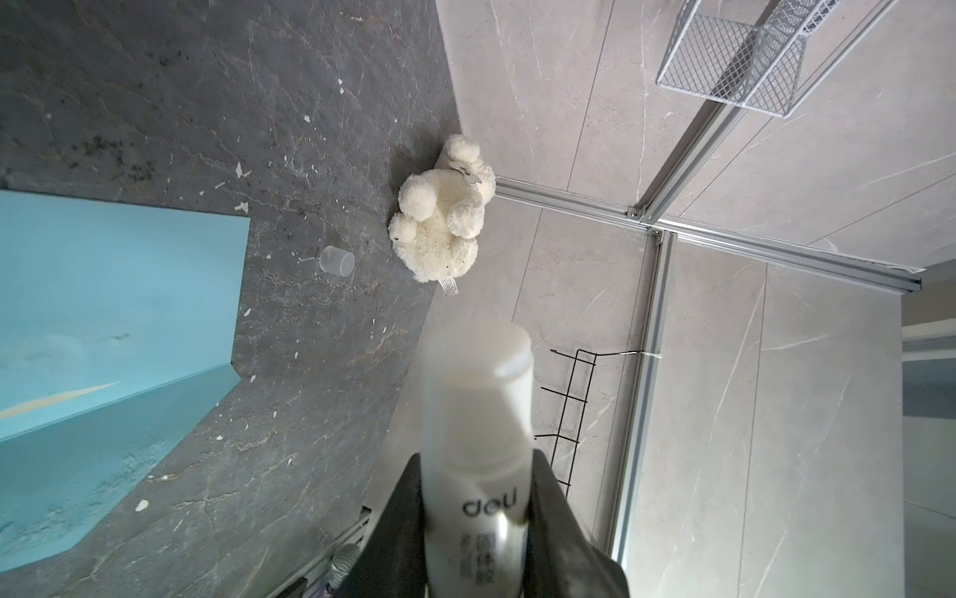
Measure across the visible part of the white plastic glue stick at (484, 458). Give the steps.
Real size ~ 2.3 cm
Endpoints: (421, 458), (531, 459)
Size in pixels = sqrt((531 - 421)**2 + (459 - 458)**2) = 110 px
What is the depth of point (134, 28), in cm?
16.5
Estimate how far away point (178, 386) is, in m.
0.23
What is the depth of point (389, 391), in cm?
62.1
